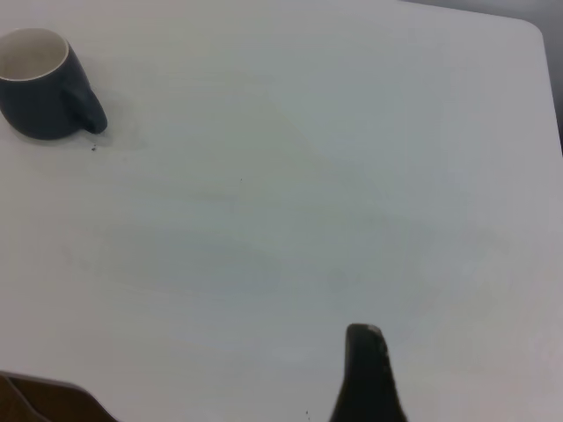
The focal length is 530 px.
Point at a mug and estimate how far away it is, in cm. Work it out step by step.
Location: (44, 83)
Edges: (53, 32), (53, 139)
Size in pixels = 139 - 32 = 107 px
Actual size ≈ 10.9 cm
Depth = focal length × actual size / size in pixels = 530 × 10.9 / 107 = 54.0 cm
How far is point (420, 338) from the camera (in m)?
0.489
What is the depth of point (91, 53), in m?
0.654
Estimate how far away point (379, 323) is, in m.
0.493
